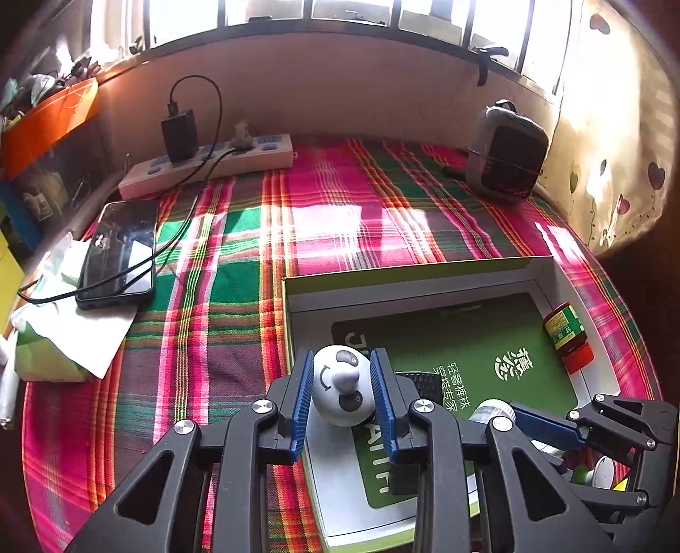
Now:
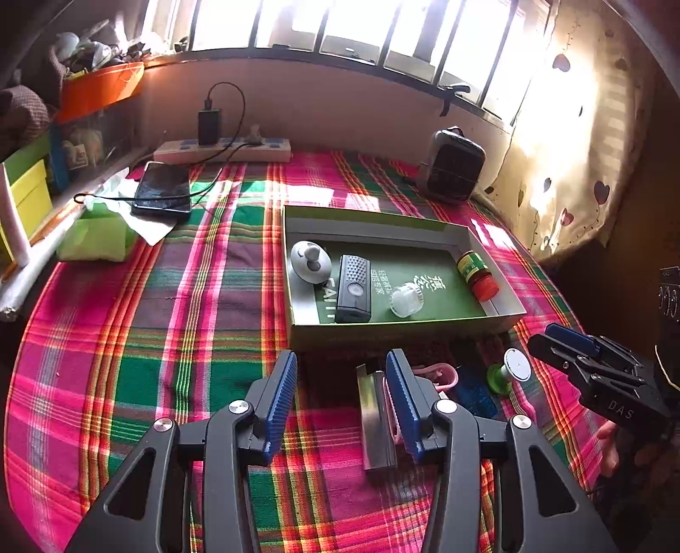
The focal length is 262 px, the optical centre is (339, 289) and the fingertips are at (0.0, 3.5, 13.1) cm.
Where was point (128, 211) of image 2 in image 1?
[73, 308]
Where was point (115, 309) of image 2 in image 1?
[93, 460]
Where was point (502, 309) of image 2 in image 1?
[592, 381]
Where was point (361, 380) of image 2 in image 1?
out of view
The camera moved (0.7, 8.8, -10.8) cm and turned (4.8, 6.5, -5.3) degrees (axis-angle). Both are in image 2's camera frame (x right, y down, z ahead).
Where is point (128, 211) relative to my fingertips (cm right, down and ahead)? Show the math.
Same point in image 1: (73, 308)
Lens distortion: too large to triangulate
Depth by eye: about 19.6 cm
Right of the camera: about -21.7 cm
Down from the camera: about -8.0 cm
From the fingertips = (right, down, depth) - fingertips = (-21.7, -8.0, 19.6) - (0.0, 3.5, 13.1) = (-21.7, -11.5, 6.5) cm
Between the fingers? no
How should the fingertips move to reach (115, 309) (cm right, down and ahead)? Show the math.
Same point in image 1: (93, 460)
Lens distortion: too large to triangulate
Depth by eye: about 16.4 cm
Right of the camera: about -19.3 cm
Down from the camera: about 1.8 cm
From the fingertips = (right, down, depth) - fingertips = (-19.3, 1.8, 16.4) - (0.0, 3.5, 13.1) = (-19.3, -1.7, 3.3) cm
Between the fingers? no
